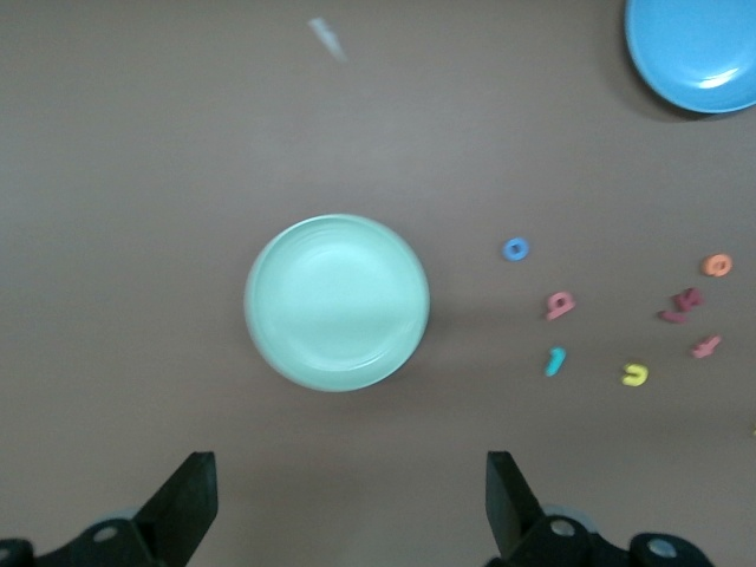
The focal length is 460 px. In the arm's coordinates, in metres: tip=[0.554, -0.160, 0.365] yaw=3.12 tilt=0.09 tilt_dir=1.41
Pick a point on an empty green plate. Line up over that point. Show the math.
Empty green plate: pixel (338, 302)
Going straight down, the gripper lands at: (376, 288)
Gap right in the picture ≈ -0.044 m
Gap up in the picture ≈ -0.016 m
Picture right, in the arm's axes = (cos(yaw), sin(yaw)) = (cos(3.12), sin(3.12)) = (-1.000, 0.022)
Picture up, in the arm's axes = (-sin(yaw), cos(yaw)) = (-0.022, -1.000)
Move = gap right · picture right + gap up · picture up = -0.044 · (-1.000, 0.022) + (-0.016) · (-0.022, -1.000) = (0.044, 0.015) m
Target = tip + move = (0.554, -0.160) + (0.044, 0.015) = (0.598, -0.145) m
Distance to move = √(0.044² + 0.015²) = 0.046 m
Already lined up (within 0.02 m)? 0.046 ≥ 0.02, so no
